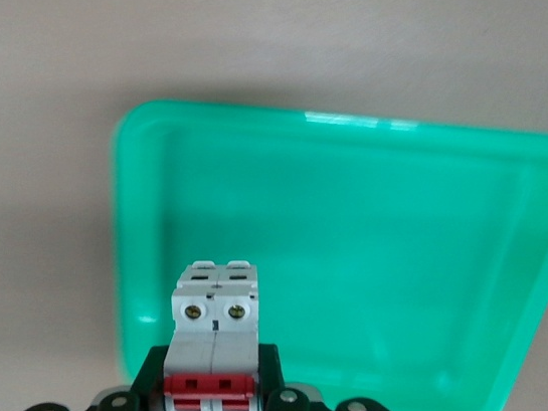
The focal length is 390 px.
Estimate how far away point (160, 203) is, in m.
0.321
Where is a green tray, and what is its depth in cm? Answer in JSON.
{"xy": [400, 237], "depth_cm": 31.5}
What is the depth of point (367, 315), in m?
0.342
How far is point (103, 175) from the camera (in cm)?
31.8
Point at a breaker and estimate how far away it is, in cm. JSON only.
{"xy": [210, 370], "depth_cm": 14.0}
